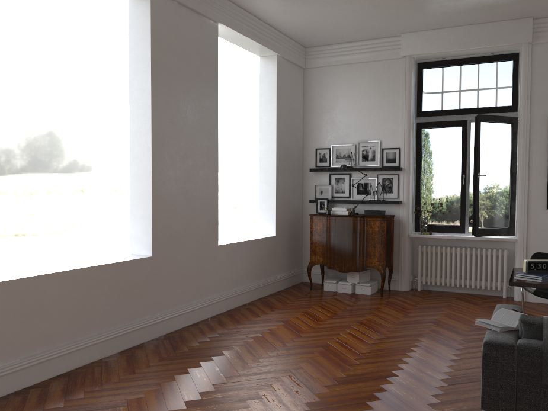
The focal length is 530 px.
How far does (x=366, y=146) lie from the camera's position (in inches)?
334

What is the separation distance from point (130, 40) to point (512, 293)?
6.40 m

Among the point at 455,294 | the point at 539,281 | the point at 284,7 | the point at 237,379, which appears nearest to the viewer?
the point at 237,379

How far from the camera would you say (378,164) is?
8.38m

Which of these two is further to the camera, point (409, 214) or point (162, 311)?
point (409, 214)

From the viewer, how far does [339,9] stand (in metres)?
7.05

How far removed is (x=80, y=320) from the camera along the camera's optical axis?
4.69 meters

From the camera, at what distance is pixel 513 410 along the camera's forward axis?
3188mm

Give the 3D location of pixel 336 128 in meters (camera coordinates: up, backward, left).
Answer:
(1.27, -8.73, -1.04)

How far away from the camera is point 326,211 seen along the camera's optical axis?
8225 mm

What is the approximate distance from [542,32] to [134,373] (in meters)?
6.84

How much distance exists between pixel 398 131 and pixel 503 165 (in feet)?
5.37

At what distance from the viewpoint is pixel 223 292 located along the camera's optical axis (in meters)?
6.82

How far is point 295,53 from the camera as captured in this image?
857 cm

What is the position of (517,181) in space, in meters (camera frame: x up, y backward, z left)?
(0.34, -7.51, -3.50)

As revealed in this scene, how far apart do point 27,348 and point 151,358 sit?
3.68 feet

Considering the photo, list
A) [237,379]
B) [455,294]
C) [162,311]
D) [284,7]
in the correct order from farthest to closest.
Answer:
[455,294] → [284,7] → [162,311] → [237,379]

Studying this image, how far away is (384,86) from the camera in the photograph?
329 inches

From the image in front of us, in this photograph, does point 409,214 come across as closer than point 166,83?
No

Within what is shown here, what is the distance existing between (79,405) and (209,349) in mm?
1565

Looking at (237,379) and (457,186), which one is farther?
(457,186)

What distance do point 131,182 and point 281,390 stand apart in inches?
110

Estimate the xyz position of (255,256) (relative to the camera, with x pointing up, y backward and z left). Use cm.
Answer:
(-74, -757, 26)
